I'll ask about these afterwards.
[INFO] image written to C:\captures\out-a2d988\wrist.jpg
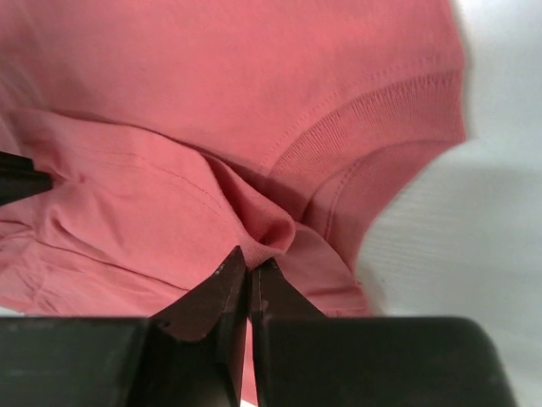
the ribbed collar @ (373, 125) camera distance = 12.2 centimetres
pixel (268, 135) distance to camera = 14.2 centimetres
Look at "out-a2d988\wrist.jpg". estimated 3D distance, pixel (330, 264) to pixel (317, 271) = 0.6 centimetres
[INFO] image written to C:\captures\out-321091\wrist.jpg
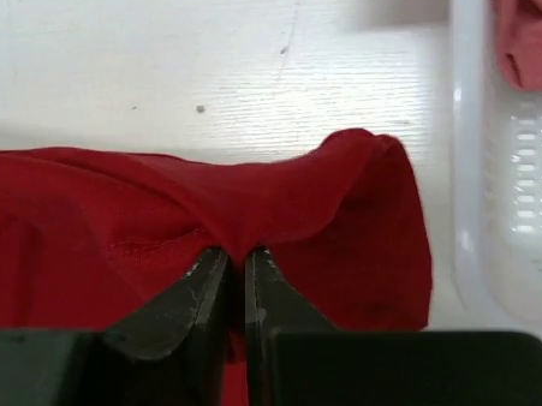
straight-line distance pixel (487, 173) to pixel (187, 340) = 18.9 centimetres
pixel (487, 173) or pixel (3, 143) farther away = Pixel (3, 143)
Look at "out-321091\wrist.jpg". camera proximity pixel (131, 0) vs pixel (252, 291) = Pixel (252, 291)
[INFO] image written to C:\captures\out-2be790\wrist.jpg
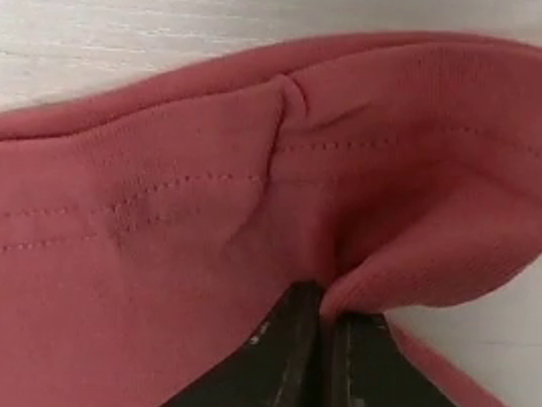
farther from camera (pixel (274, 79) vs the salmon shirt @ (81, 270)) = The salmon shirt @ (81, 270)
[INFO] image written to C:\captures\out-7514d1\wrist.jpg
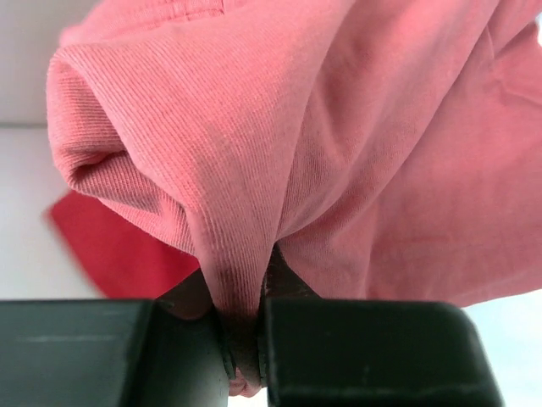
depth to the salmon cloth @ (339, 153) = 11.6 centimetres
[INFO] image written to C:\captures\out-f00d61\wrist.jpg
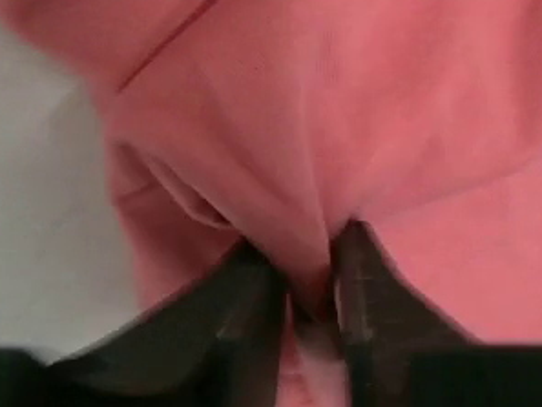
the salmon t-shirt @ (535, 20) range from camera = 17.0 centimetres
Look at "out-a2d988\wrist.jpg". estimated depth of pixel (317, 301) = 16.2 centimetres
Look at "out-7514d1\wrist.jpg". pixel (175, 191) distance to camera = 7.3 centimetres
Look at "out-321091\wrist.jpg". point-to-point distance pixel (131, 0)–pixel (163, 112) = 9.0 centimetres
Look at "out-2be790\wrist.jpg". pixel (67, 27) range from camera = 12.3 centimetres
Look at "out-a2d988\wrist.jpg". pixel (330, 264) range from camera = 15.1 centimetres
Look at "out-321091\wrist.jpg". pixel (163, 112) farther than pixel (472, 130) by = 14.2 centimetres
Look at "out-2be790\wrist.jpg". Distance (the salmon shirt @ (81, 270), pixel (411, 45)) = 7.1 centimetres
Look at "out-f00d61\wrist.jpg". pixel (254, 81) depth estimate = 13.2 centimetres
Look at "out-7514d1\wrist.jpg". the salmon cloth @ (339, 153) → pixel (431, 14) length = 7.2 centimetres
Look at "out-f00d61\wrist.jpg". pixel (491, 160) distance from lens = 17.5 centimetres
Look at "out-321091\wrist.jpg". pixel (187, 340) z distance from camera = 7.4 centimetres
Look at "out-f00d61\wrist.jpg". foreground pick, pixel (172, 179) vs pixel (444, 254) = Pixel (172, 179)
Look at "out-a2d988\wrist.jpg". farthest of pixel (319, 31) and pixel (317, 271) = Pixel (317, 271)
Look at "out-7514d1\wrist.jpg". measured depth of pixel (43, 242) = 36.7 centimetres
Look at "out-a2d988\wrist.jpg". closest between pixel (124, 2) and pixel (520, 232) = Pixel (520, 232)
